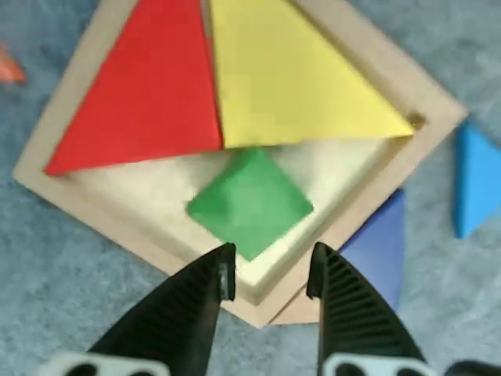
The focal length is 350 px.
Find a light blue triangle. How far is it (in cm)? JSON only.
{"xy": [477, 180], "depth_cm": 13.4}
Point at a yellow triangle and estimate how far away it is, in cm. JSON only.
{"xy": [290, 79], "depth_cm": 12.0}
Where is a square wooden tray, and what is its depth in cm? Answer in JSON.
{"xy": [73, 192], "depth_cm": 13.5}
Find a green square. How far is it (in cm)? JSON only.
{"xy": [250, 201], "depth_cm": 13.2}
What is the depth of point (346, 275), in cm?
10.6
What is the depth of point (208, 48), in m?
0.118
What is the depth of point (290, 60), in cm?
11.8
